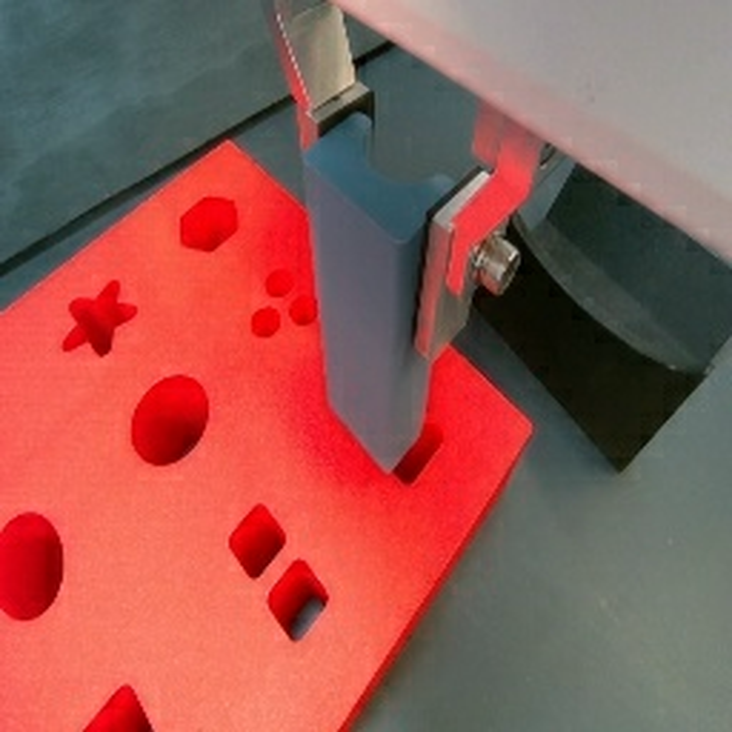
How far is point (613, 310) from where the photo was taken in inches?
10.94

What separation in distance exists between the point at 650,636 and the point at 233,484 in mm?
199

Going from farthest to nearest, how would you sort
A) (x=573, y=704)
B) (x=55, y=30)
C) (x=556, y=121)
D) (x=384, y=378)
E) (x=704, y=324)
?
(x=55, y=30)
(x=704, y=324)
(x=573, y=704)
(x=384, y=378)
(x=556, y=121)

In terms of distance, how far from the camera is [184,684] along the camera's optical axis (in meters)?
0.16

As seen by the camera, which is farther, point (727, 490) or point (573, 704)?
point (727, 490)

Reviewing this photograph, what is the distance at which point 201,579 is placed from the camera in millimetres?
176

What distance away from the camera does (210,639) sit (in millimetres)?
167

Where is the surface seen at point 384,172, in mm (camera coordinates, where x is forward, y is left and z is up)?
(346, -21, 114)

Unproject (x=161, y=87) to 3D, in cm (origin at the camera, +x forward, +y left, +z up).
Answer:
(33.8, 14.9, 16.1)

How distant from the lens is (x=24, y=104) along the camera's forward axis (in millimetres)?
304

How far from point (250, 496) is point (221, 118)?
263 millimetres

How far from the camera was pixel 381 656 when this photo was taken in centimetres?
16.3

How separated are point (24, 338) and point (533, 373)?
0.28 metres

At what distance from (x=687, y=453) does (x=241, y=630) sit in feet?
0.79

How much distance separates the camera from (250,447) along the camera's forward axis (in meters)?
0.20

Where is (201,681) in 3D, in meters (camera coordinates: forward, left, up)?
(0.161, 0.056, -0.085)

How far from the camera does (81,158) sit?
1.055 ft

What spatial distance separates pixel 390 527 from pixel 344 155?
111mm

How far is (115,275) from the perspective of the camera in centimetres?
24.3

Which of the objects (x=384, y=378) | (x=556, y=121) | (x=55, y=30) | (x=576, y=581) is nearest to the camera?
(x=556, y=121)

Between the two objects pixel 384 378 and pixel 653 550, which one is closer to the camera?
pixel 384 378

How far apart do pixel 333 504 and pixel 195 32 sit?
1.004ft
